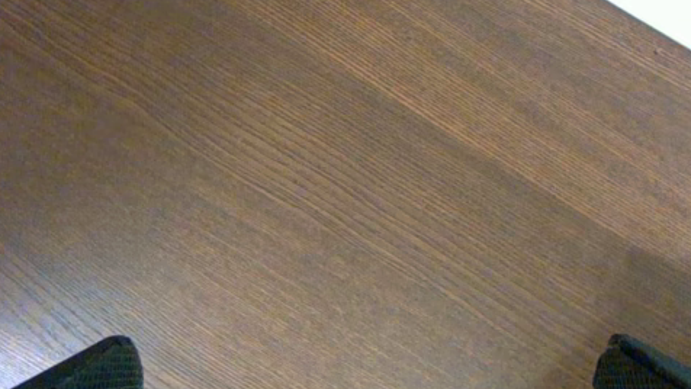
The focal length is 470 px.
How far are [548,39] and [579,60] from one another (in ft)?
0.094

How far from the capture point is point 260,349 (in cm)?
34.0

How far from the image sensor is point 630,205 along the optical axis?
1.098 ft

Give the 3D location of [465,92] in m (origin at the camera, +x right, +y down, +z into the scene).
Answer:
(0.090, -0.076, 0.346)

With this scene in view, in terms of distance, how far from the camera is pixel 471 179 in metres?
0.341

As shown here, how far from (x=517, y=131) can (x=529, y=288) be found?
0.379ft

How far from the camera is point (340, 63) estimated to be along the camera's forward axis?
0.351 meters

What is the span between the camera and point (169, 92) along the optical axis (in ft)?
1.165

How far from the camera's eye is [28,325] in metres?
0.349

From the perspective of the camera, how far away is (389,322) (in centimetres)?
33.7

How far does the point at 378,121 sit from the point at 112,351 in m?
0.279

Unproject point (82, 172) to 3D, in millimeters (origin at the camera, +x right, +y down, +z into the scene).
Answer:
(-190, -16, 354)

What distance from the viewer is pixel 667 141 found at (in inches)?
13.24

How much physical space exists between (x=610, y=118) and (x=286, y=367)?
0.986 feet

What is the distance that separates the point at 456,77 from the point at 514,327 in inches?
7.40

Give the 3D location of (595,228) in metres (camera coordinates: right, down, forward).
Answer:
(0.185, 0.025, 0.335)

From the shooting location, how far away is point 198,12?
1.175ft

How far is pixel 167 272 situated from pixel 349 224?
134 millimetres
